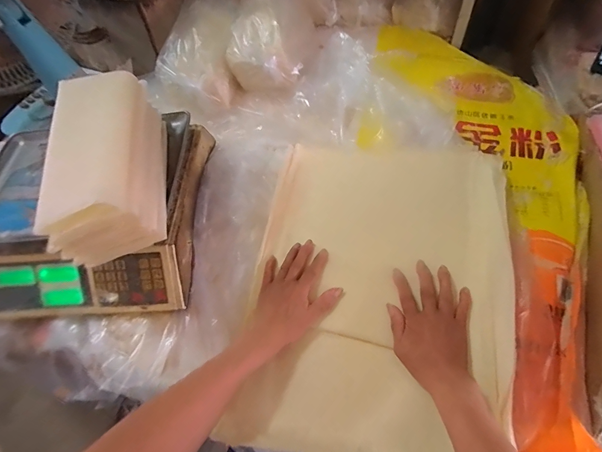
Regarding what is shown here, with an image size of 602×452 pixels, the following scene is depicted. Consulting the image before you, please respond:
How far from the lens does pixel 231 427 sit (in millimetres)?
422

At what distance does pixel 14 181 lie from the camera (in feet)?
1.906

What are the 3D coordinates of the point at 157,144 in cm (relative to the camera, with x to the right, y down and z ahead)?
(-21.5, -12.3, 52.5)

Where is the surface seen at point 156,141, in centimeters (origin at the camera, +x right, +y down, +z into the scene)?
(-21.6, -12.8, 52.1)

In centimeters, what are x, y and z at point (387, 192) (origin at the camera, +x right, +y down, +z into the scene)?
(15.6, -5.9, 59.6)

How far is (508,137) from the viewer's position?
1.991ft

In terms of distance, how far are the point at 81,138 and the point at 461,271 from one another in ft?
1.774

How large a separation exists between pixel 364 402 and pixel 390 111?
0.496 m

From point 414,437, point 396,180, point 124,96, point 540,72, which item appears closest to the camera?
point 414,437

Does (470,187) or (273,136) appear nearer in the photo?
(470,187)

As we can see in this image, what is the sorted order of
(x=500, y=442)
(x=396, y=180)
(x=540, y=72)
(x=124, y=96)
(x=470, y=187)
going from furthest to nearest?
(x=540, y=72) > (x=396, y=180) > (x=470, y=187) > (x=124, y=96) > (x=500, y=442)

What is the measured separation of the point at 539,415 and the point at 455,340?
5.37 inches

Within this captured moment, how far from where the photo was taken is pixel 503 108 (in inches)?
25.23

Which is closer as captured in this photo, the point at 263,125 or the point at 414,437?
the point at 414,437

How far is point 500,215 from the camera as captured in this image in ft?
1.626

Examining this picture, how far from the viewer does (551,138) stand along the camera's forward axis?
597mm

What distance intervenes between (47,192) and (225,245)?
239 mm

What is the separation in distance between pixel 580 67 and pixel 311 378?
28.60 inches

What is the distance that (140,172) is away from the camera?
17.07 inches

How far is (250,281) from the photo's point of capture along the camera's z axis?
0.523 meters

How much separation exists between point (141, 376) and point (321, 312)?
0.259 m

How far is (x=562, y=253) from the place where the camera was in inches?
19.00

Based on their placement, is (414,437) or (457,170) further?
(457,170)
